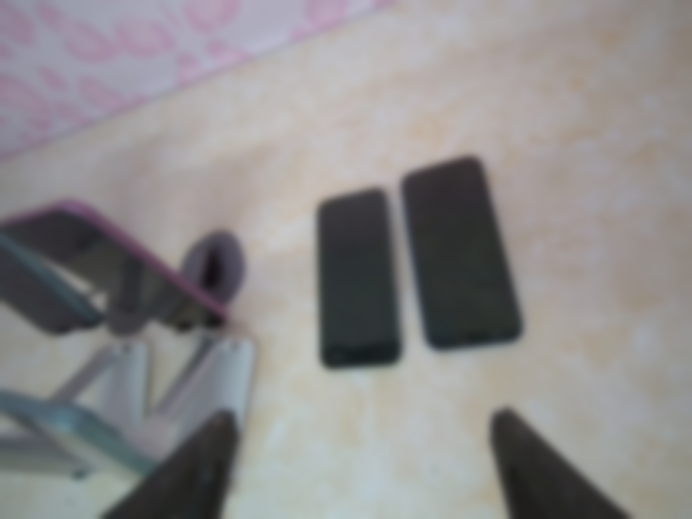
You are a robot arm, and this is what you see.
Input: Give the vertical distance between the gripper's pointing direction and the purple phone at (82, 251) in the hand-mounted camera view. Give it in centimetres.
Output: 0.5 centimetres up
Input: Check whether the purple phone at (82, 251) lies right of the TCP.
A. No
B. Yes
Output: A. No
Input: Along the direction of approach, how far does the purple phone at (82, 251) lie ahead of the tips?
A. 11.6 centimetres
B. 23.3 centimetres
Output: A. 11.6 centimetres
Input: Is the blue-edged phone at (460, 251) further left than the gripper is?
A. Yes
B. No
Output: B. No
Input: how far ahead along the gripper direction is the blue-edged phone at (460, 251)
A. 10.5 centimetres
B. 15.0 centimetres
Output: B. 15.0 centimetres
